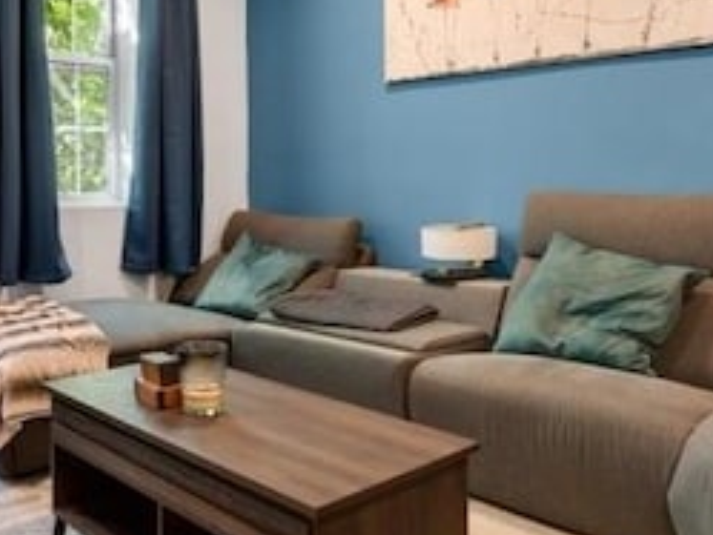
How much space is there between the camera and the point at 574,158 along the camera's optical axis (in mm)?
3321

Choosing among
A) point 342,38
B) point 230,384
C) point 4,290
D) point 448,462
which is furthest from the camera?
point 342,38

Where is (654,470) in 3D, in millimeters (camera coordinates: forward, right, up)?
(2295, 733, -502)

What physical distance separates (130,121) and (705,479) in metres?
3.03

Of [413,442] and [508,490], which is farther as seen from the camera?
[508,490]

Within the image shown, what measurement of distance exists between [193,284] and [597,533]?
2.32 meters

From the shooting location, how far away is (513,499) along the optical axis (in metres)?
2.62

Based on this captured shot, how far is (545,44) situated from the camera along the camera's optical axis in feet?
10.8

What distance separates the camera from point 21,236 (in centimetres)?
336

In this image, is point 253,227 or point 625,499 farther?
point 253,227

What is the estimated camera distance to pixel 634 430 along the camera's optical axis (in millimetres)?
2328

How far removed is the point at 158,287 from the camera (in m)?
4.17

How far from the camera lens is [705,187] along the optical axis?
120 inches

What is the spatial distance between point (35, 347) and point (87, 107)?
1798mm

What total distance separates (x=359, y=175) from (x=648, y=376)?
1.80 meters

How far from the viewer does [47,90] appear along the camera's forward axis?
11.0 feet

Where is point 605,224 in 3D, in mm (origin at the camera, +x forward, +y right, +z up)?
(3035, 858, 179)

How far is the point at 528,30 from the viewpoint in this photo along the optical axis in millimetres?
3326

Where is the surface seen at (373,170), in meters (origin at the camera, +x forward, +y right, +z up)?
(3.98, 0.06, 0.51)

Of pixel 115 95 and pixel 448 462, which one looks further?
pixel 115 95

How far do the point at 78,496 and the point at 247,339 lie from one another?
1230 millimetres

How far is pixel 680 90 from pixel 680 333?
0.89m

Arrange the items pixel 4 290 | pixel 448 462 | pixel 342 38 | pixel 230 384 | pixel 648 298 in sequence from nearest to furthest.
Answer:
pixel 448 462
pixel 230 384
pixel 648 298
pixel 4 290
pixel 342 38
